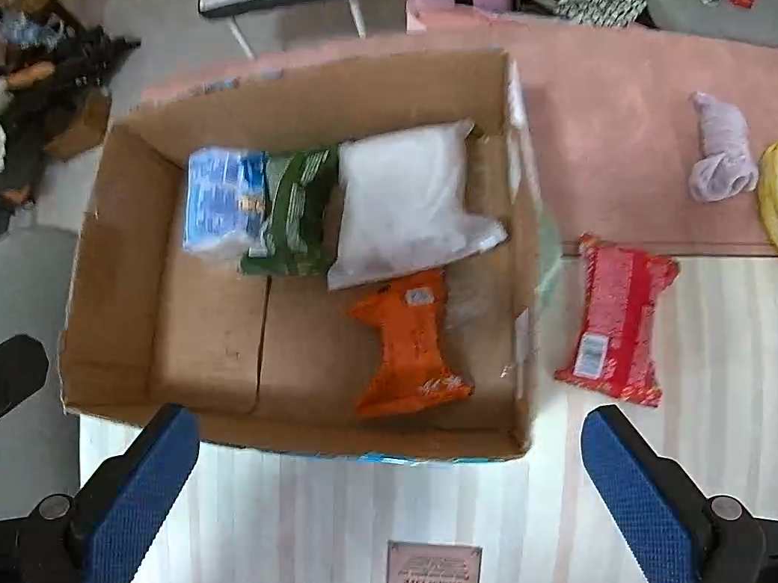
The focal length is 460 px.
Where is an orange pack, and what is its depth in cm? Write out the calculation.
Pixel: (411, 344)
Opposite edges: (385, 284), (417, 411)
Size in the image = √((417 − 385)² + (411 − 284)²) = 131 px
Actual size ≈ 9.5 cm
Depth = focal length × actual size / size in the image = 460 × 9.5 / 131 = 33.4 cm
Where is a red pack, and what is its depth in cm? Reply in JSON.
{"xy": [617, 329], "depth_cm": 29.9}
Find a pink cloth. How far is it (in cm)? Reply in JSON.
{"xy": [632, 113], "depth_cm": 36.4}
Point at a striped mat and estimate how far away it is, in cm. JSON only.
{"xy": [318, 554], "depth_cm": 33.6}
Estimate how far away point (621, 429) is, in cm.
9.3
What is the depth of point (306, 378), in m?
0.364
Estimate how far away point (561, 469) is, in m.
0.315
